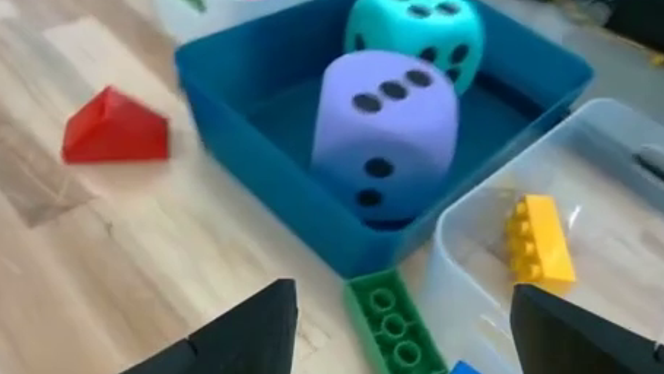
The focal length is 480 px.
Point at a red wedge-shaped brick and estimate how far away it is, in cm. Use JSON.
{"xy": [114, 126], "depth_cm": 29.2}
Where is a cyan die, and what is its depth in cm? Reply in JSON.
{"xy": [418, 24], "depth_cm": 32.6}
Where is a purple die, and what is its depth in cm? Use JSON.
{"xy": [381, 133], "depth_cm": 25.5}
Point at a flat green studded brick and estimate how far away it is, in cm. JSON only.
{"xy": [393, 332], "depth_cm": 25.7}
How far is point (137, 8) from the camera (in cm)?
42.7
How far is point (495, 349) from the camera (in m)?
0.227
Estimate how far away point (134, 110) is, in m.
0.308
